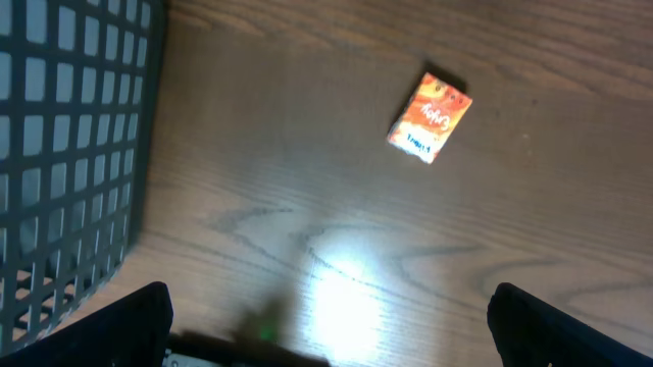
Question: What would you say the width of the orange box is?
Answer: 4.9 centimeters

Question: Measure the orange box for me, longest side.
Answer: 7.2 centimeters

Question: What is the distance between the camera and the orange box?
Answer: 32.0 centimeters

